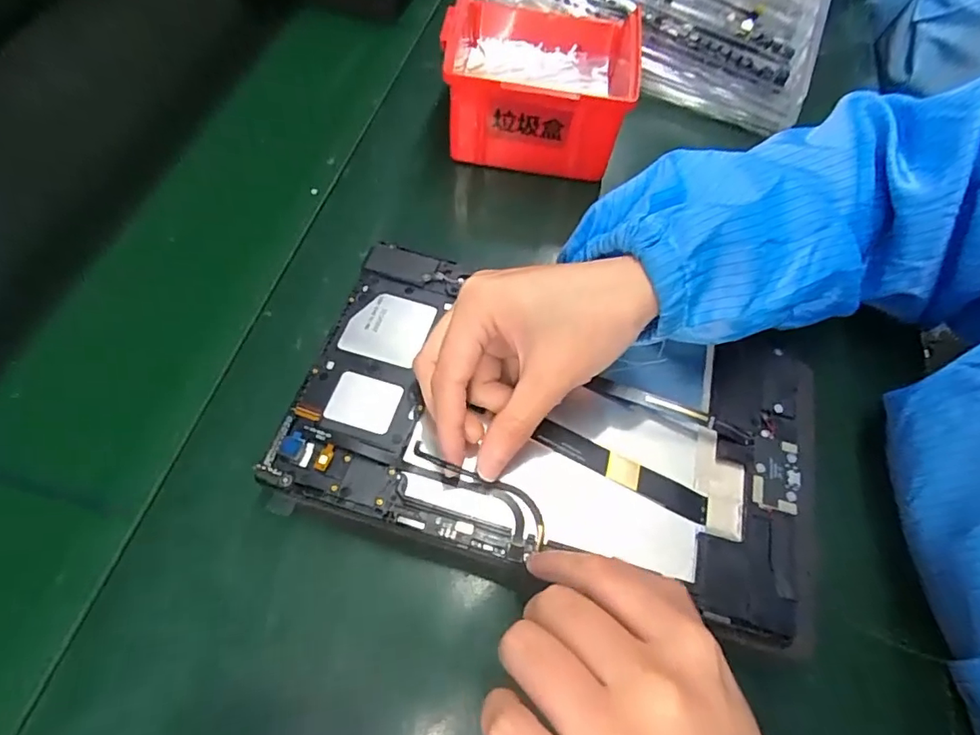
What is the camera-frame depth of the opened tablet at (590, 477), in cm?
26.9
